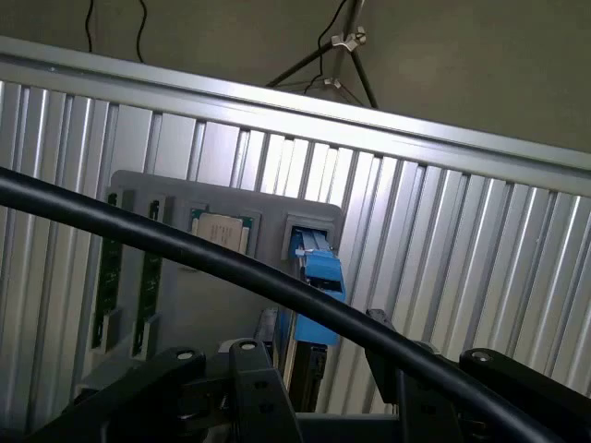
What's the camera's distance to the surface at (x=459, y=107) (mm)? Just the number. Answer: 1167
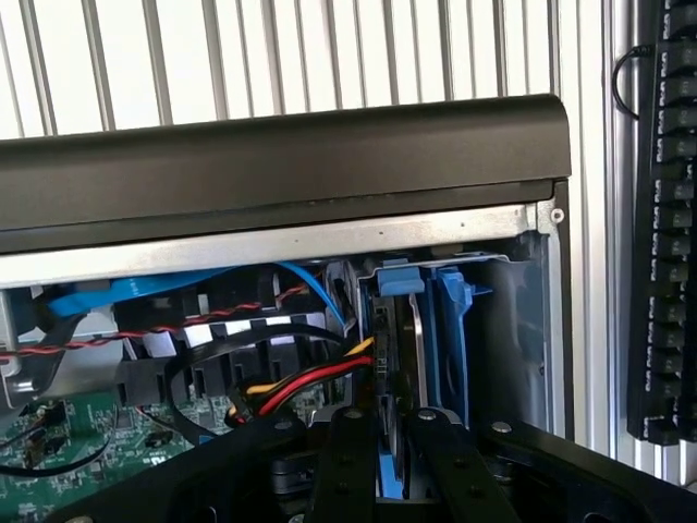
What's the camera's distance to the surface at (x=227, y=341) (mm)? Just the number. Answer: 222
